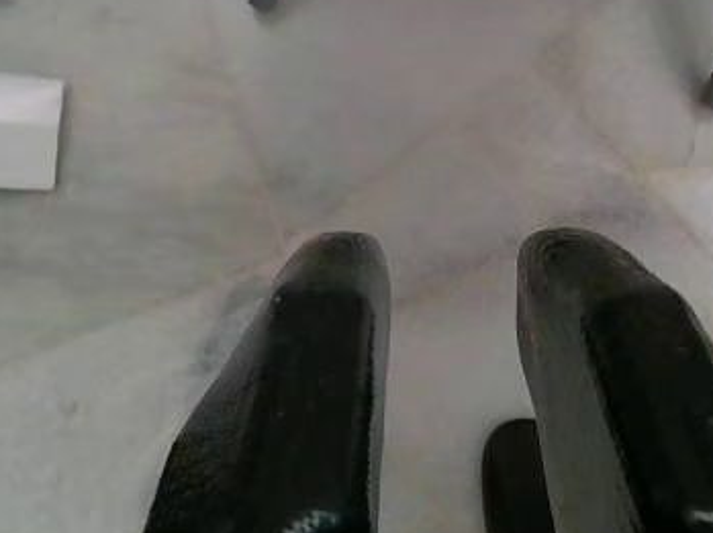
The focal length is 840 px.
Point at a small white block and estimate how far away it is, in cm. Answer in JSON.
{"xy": [7, 131], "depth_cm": 73.2}
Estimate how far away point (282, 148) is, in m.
0.731
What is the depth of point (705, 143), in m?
0.714
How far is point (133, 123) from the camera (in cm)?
74.5
